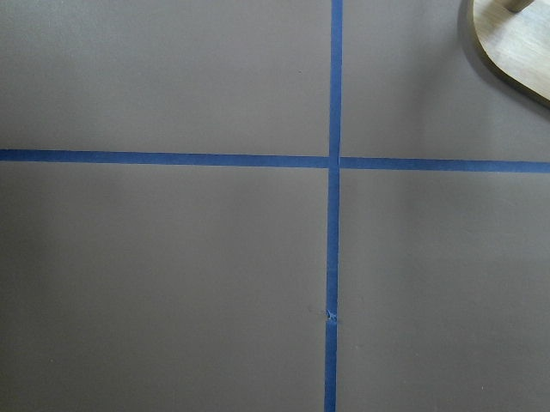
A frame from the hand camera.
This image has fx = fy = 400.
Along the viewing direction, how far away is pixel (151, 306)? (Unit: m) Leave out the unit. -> 0.34
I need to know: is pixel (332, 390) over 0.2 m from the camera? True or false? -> true
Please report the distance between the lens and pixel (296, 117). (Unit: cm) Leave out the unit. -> 34
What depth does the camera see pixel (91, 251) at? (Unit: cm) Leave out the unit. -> 34
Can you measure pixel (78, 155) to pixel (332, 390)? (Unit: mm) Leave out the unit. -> 292
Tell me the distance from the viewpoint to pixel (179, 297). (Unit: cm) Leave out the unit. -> 34
